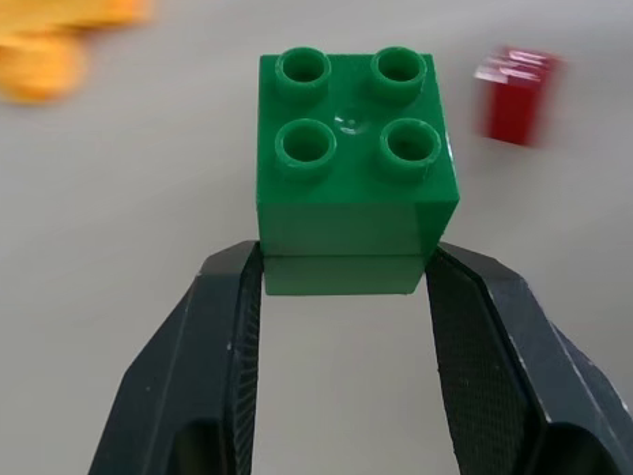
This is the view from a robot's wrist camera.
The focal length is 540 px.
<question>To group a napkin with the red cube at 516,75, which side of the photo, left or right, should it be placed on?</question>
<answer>right</answer>
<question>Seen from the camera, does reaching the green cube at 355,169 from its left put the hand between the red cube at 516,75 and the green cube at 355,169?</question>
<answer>no</answer>
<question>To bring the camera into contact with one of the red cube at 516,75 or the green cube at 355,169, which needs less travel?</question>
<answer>the green cube</answer>
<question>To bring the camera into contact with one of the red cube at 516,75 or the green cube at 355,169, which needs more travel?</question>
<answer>the red cube</answer>
